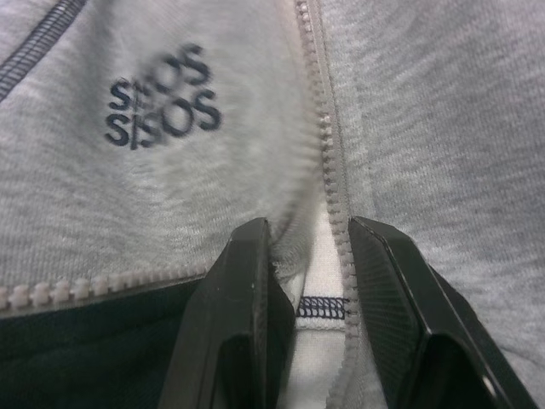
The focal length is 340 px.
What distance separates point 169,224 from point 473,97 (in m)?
0.087

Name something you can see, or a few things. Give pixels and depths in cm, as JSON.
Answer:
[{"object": "dark chest logo", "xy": [162, 94], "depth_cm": 10.4}, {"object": "zipper", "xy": [329, 144], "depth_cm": 10.0}]

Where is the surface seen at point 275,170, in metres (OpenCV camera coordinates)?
(0.001, -0.010, 0.098)

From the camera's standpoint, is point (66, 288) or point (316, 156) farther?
point (316, 156)

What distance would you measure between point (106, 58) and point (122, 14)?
0.055 ft

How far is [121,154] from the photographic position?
0.099m

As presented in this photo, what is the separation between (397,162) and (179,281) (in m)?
0.068

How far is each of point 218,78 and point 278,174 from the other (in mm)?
36

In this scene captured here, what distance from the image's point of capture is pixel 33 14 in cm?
9.8

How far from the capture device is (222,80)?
103mm

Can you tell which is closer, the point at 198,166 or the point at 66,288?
the point at 66,288

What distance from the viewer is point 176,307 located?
82 millimetres

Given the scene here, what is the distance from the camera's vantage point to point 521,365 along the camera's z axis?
0.079m

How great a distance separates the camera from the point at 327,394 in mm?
83

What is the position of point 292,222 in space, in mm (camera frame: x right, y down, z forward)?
(6, 5, 97)

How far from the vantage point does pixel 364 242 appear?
0.084 metres

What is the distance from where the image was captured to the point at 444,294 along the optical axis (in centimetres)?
6.2

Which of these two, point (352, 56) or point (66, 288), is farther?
point (352, 56)
